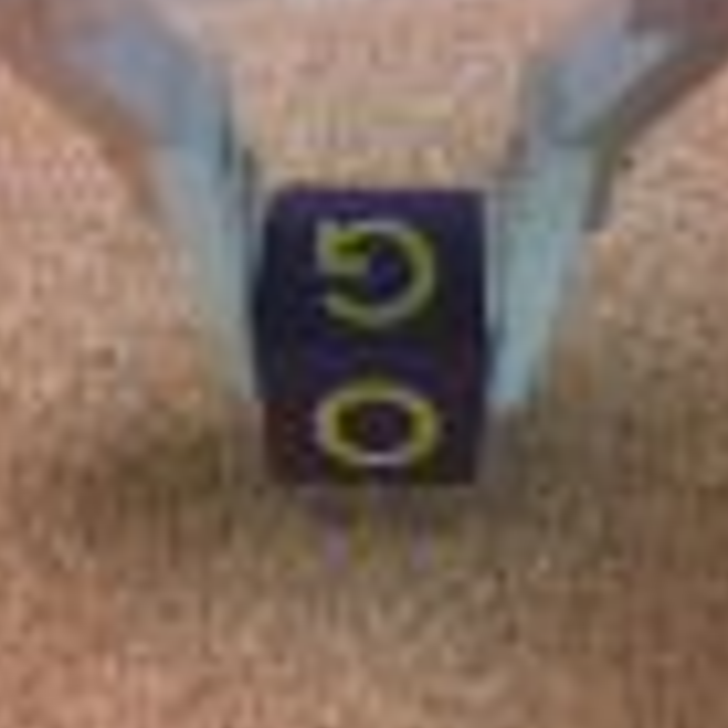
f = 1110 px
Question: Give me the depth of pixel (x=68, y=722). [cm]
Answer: 18.2

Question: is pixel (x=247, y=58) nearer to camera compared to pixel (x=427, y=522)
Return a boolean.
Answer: false

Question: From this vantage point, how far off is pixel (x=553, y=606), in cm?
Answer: 18.7

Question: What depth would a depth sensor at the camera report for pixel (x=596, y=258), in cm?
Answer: 23.6

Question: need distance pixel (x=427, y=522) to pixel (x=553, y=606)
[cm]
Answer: 2.7

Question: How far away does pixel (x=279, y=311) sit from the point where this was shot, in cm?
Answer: 16.7

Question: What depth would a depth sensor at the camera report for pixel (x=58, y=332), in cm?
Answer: 23.7

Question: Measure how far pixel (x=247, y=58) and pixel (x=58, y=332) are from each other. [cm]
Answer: 9.9

